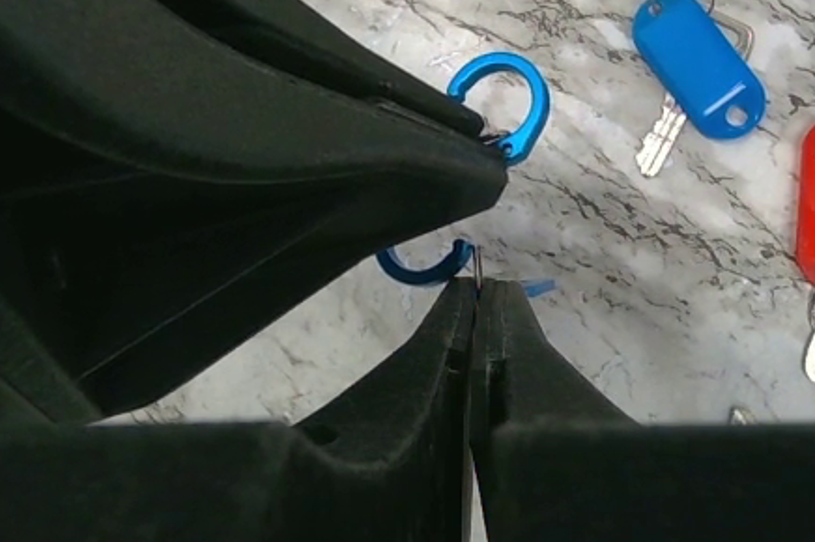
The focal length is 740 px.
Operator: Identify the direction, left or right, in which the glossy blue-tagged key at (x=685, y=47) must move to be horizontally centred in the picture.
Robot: Left.
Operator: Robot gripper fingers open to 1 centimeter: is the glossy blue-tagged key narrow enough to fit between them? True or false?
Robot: False.
